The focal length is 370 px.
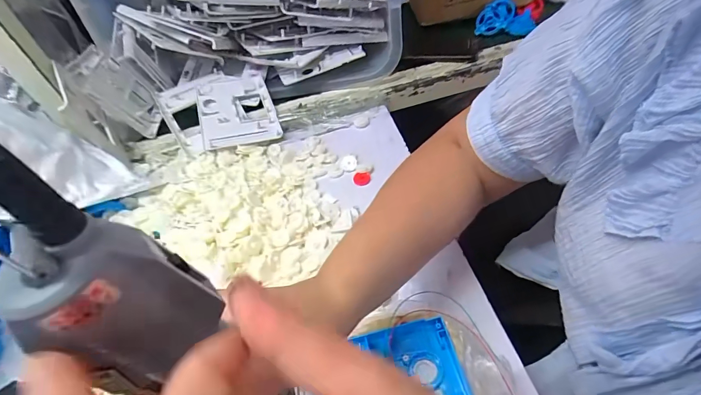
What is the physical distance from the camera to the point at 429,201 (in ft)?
1.02

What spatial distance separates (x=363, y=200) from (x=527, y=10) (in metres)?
0.52

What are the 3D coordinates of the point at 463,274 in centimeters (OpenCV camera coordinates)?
(12.5, 8.5, 41.4)

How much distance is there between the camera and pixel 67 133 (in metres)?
0.50

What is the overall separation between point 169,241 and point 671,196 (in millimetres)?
460

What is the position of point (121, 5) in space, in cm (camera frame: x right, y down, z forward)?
(-38.4, -32.1, 62.5)

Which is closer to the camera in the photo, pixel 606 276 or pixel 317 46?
pixel 606 276

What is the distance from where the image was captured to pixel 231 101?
0.62 m

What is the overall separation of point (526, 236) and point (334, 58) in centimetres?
40.7

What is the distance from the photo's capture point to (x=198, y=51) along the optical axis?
62.9 centimetres

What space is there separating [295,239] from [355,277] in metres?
0.24

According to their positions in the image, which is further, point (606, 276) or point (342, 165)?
point (342, 165)

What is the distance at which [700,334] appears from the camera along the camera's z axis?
0.651ft

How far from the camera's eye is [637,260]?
0.24 meters

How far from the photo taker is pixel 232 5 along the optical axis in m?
0.55

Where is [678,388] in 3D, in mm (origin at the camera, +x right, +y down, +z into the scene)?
(186, 108, 211)

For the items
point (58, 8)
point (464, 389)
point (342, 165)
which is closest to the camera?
point (464, 389)

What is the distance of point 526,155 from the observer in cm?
29.6

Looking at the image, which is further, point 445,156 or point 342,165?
point 342,165

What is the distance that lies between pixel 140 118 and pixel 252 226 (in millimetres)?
322

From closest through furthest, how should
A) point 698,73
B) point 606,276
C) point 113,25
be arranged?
point 698,73, point 606,276, point 113,25

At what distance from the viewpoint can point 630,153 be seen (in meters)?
0.23

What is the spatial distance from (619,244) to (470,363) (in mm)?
153
